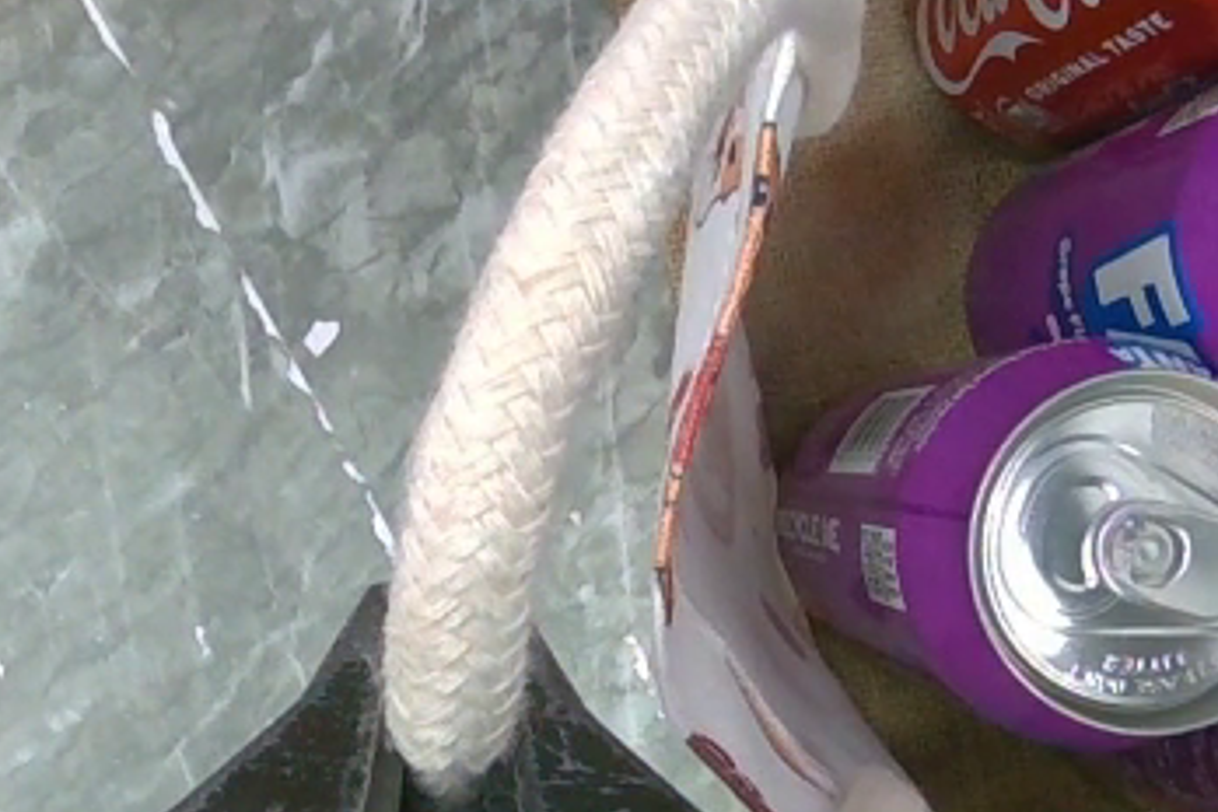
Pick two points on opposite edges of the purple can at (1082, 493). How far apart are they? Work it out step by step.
Physical span ≈ 6.0 cm
Edges: (963, 695), (1167, 352)
Apparent span = √((1167 - 963)² + (695 - 352)²) = 399 px
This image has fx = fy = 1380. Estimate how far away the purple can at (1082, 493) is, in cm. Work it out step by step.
Depth = focal length · physical span / apparent span = 1380 · 6.0 / 399 = 20.8 cm
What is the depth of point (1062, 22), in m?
0.25
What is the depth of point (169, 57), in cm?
31.1
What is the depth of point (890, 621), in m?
0.23
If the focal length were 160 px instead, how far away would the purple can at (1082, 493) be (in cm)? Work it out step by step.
Depth = focal length · physical span / apparent span = 160 · 6.0 / 399 = 2.4 cm
